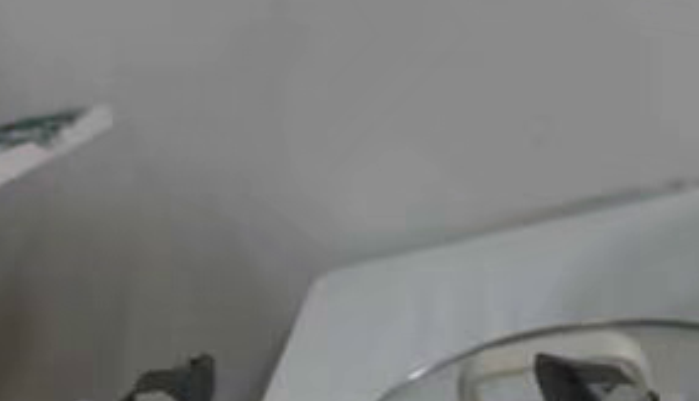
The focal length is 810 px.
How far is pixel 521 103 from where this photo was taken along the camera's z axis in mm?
701

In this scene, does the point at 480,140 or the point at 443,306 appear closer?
the point at 443,306

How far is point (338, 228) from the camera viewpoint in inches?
30.00

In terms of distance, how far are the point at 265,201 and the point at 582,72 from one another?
31.1cm

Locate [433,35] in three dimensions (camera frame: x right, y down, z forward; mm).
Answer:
(73, -143, 695)

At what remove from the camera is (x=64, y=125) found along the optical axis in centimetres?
56.7

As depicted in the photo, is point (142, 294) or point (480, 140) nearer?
point (480, 140)

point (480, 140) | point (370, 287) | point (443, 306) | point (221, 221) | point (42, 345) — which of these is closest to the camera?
point (443, 306)

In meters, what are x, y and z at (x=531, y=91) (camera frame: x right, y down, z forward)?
(0.157, -0.095, 0.697)

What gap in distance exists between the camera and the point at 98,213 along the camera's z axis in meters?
0.80

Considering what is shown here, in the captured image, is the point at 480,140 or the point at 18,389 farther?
the point at 18,389

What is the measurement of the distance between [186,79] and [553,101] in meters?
0.33

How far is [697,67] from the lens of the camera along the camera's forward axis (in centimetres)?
67.0

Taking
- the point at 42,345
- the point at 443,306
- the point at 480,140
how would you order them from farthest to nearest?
the point at 42,345, the point at 480,140, the point at 443,306

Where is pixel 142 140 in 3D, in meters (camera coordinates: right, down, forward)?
(-0.199, -0.058, 0.767)

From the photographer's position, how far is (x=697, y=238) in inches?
23.18

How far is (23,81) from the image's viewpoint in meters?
0.77

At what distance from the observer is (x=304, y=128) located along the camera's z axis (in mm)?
738

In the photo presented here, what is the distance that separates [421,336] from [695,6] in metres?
0.36

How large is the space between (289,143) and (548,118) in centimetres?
23.4

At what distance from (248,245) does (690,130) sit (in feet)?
1.36

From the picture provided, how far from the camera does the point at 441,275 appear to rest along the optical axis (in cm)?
65.8

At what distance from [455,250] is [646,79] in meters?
0.22
